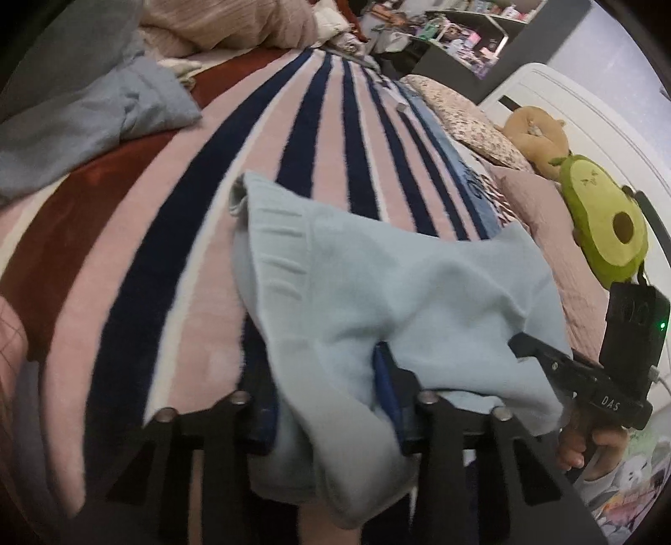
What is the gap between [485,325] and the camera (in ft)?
0.473

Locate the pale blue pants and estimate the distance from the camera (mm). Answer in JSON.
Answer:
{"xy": [378, 293], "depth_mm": 127}

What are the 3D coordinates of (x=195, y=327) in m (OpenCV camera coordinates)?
(-0.066, 0.022, 0.109)

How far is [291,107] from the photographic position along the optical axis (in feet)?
0.931

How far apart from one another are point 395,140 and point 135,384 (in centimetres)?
43.5

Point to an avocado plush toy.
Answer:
[604, 226]

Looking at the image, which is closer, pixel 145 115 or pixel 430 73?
pixel 145 115

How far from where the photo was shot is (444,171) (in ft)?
1.259

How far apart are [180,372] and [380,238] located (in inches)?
4.82

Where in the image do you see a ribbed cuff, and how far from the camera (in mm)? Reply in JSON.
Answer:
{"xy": [269, 209], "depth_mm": 124}

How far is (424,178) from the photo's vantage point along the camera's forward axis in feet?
1.060

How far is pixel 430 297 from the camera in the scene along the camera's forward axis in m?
0.136

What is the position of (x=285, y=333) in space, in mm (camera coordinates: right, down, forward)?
(-20, 21, 104)

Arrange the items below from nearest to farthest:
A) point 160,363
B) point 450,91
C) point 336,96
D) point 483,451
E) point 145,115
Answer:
point 483,451, point 160,363, point 145,115, point 336,96, point 450,91

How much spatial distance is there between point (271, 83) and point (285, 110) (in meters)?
0.117

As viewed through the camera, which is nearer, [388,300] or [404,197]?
[388,300]

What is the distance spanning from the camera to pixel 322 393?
89 millimetres

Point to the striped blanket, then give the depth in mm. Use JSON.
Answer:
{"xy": [168, 251], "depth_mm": 122}

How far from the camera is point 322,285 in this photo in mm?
121

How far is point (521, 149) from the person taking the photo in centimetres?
63.9

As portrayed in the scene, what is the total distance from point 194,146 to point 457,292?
0.230 m
